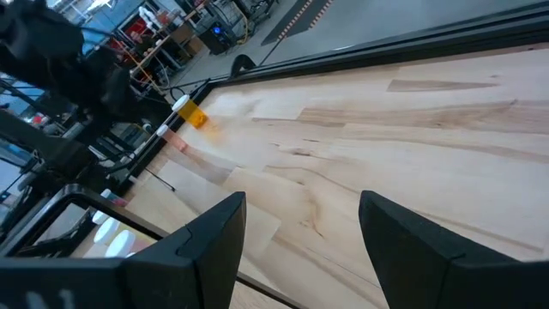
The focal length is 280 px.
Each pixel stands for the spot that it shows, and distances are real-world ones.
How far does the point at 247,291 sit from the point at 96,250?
427mm

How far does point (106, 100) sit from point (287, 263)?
37.3 cm

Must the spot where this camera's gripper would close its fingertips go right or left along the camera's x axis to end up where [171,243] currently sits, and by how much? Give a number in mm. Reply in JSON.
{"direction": "left", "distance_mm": 35}

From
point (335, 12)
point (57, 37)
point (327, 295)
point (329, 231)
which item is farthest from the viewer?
point (335, 12)

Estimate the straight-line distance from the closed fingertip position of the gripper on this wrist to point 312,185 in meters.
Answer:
0.176

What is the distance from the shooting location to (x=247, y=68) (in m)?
0.654

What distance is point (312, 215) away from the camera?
0.846 ft

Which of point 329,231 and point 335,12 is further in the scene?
point 335,12

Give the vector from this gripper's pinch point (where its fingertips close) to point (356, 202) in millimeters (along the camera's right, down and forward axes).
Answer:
(59, 22, 128)

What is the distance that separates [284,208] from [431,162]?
14.3 cm

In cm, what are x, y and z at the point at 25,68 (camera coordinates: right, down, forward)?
(-35.1, -12.3, 38.4)

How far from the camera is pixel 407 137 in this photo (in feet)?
0.809

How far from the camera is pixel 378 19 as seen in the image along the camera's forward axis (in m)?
2.185

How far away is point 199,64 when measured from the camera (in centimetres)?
468.8

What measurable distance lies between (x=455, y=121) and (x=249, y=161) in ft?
0.828

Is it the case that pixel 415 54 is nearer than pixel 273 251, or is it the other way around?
pixel 273 251

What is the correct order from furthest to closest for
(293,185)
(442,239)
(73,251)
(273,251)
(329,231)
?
(73,251)
(293,185)
(273,251)
(329,231)
(442,239)

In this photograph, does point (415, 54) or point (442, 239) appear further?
point (415, 54)

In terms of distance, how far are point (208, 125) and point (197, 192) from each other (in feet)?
0.677

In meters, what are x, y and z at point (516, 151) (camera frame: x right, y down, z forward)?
(0.162, -0.003, 0.184)

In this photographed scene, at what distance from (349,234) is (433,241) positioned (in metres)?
0.164

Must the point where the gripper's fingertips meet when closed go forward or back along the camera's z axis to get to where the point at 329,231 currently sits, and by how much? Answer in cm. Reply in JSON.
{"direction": "forward", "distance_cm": 12.6}

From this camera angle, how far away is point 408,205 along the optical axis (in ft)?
0.679

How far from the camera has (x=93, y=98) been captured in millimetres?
436

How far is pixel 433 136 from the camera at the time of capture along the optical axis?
23.1cm

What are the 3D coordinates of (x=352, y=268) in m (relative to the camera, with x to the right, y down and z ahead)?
(0.056, 0.083, 0.203)

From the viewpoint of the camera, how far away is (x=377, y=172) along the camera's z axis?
0.801ft
